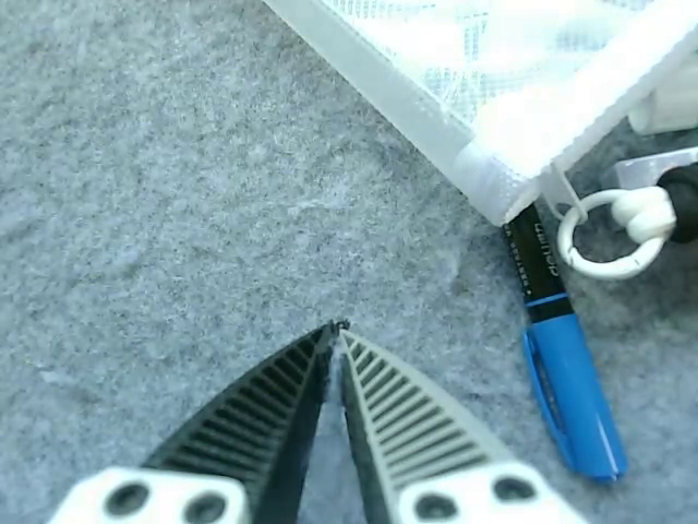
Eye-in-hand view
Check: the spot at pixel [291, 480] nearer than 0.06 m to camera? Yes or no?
no
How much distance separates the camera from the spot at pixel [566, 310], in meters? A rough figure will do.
Its depth is about 0.13 m.
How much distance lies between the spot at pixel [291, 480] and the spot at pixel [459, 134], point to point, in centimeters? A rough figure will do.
Straight line: 8 cm.
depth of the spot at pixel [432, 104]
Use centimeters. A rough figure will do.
Somewhere near 12 cm.
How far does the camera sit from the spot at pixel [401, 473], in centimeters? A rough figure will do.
8 cm or so.
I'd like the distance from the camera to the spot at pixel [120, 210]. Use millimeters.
It's 170 mm away.
